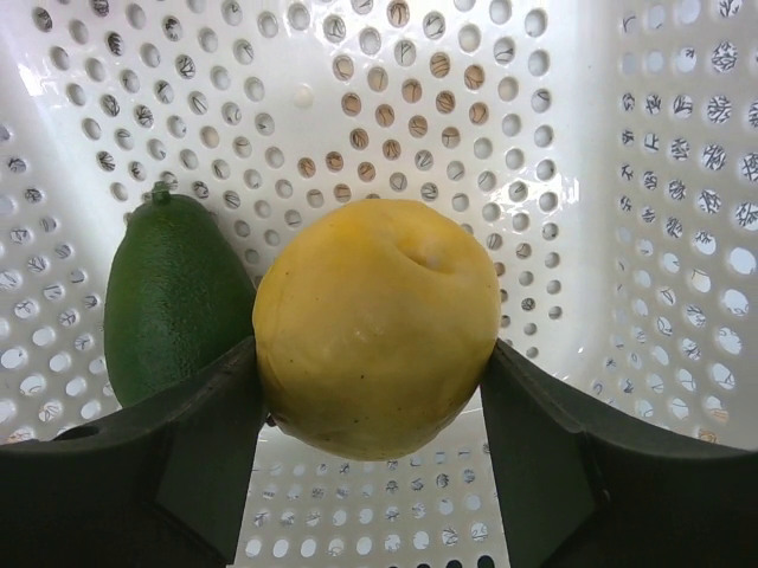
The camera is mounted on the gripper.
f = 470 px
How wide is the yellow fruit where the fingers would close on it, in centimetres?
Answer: 6.4 centimeters
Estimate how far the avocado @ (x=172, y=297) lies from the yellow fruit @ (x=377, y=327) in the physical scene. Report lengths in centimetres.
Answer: 7.6 centimeters
